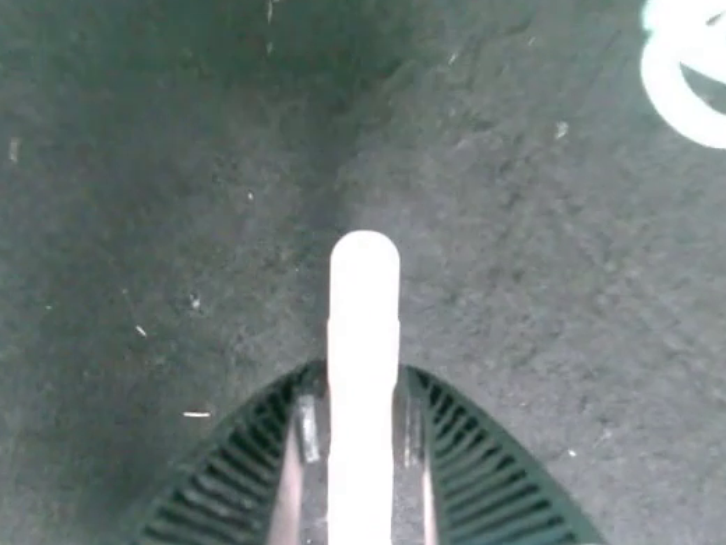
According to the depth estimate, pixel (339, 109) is 7.7 inches from the camera.
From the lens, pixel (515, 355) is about 8.3 inches away.
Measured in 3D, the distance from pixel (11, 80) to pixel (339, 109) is 3.7 inches.
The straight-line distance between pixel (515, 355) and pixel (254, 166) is 4.2 inches.
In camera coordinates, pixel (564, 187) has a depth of 8.0 inches.
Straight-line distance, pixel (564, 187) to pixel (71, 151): 6.0 inches.
